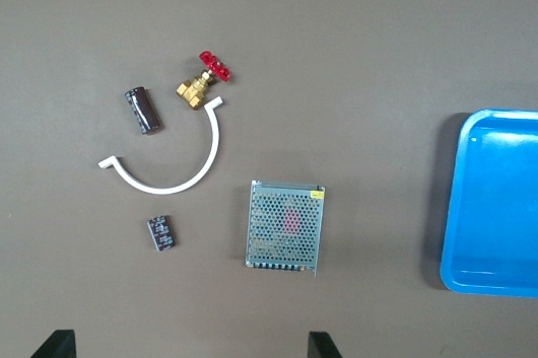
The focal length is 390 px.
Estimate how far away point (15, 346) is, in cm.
63.1
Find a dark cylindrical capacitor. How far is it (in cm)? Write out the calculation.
Position in the image: (137, 97)
Edges: (133, 88), (154, 132)
Span in pixels = √((154 − 133)² + (132 − 88)²) = 49 px
Actual span ≈ 6.6 cm
Distance from the camera = focal length × actual span / span in pixels = 390 × 6.6 / 49 = 52.5 cm
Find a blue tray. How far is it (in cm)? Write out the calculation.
Position in the image: (491, 230)
Edges: (489, 110), (489, 294)
Span in pixels = 294 − 110 = 184 px
Actual span ≈ 26.3 cm
Distance from the camera = focal length × actual span / span in pixels = 390 × 26.3 / 184 = 55.7 cm
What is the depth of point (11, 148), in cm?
58.5
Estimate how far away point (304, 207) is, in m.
0.547
